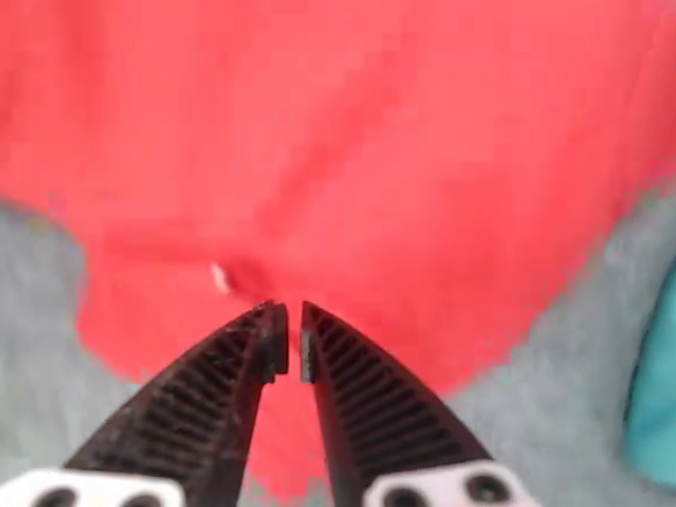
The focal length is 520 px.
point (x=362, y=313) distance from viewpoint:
188 millimeters
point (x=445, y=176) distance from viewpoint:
177 millimeters
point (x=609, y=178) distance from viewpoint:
183 millimeters
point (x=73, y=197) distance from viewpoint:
168 millimeters
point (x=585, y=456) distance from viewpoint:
213 millimeters
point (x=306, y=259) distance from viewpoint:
181 millimeters
